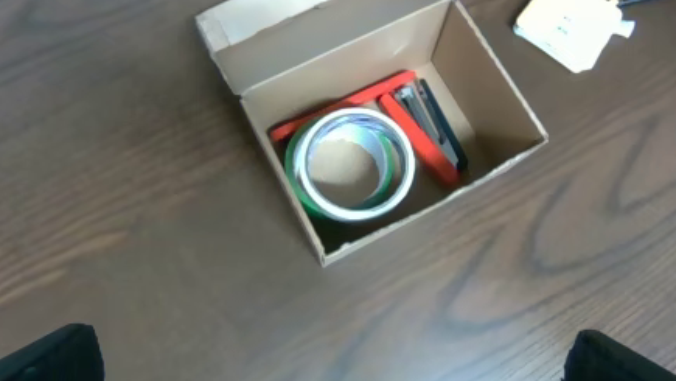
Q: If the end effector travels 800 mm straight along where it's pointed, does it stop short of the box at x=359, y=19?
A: No
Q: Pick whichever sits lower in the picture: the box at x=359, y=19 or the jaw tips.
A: The jaw tips
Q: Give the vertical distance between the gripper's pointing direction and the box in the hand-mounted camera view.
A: Up: 4 mm
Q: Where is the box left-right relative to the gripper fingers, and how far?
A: Right: 26 mm
